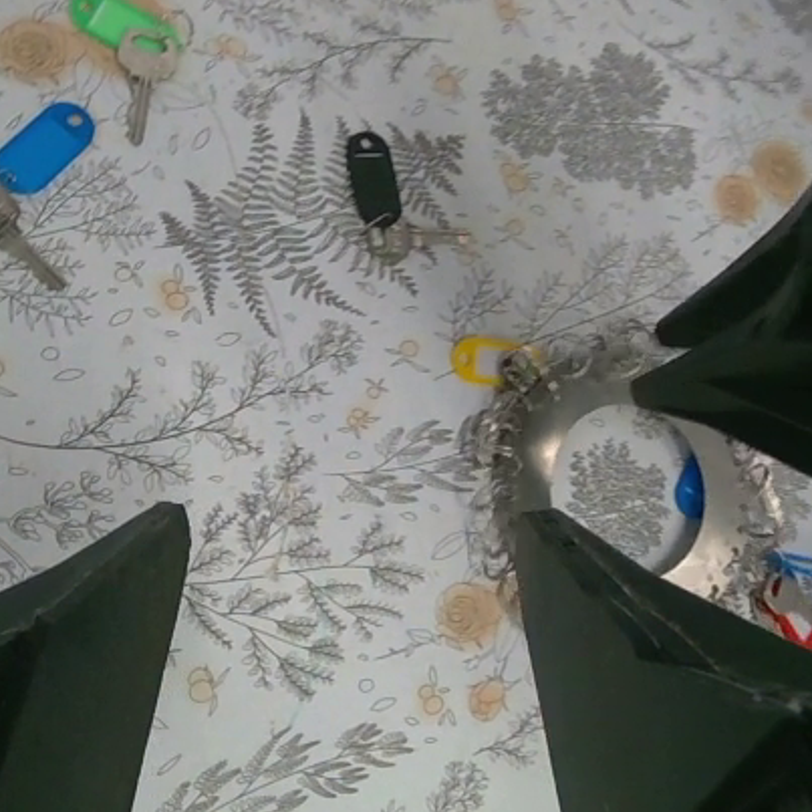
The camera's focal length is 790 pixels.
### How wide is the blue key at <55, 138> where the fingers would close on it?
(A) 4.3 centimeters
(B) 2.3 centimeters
(B) 2.3 centimeters

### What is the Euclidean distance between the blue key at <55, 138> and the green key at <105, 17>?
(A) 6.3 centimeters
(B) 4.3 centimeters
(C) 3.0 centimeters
(A) 6.3 centimeters

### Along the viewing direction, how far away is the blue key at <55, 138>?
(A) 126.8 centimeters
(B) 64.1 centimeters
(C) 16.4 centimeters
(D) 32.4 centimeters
(D) 32.4 centimeters

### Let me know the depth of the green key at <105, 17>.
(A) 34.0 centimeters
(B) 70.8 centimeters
(A) 34.0 centimeters

